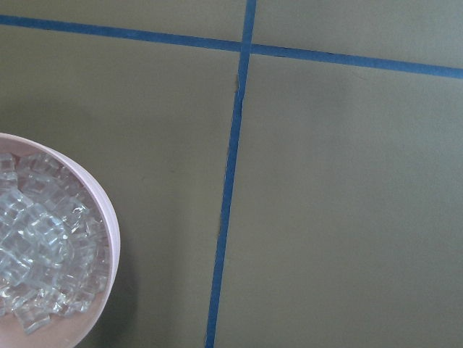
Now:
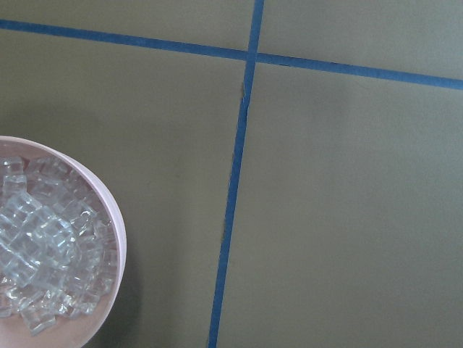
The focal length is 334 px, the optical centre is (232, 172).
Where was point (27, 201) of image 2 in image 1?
[18, 199]
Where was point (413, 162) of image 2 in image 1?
[412, 154]
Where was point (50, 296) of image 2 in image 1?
[43, 294]
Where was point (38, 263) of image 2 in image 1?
[31, 261]
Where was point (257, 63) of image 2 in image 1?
[251, 54]
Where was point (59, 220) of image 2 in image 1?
[51, 218]
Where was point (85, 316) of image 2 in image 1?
[80, 314]
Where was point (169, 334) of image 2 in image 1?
[166, 331]
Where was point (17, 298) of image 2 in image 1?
[11, 297]
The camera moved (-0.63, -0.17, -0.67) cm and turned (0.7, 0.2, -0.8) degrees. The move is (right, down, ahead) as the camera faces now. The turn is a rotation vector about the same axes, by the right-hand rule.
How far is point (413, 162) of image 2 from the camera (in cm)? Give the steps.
In image 1: (412, 154)
Lens distortion: small
Corrected for the turn = (412, 154) rotated by (-0.7, -0.2, 0.8) degrees = (411, 161)
Shift in x = 411 - 413 = -2 px, too small to triangulate
Estimated depth ~ 36.6 cm
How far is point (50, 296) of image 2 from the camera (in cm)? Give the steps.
In image 1: (43, 294)
Lens distortion: small
Corrected for the turn = (43, 294) rotated by (-0.7, -0.2, 0.8) degrees = (39, 296)
Shift in x = 39 - 50 = -11 px
Pixels from centre = 39 - 232 = -193 px
Depth = (focal length * move right - pixels from centre * move ahead) / shift = (334 * (-0.63) - (-193) * (-0.67)) / (-11) = (-210.42 - 129.31) / (-11) = -339.73 / (-11) = 30.9 cm
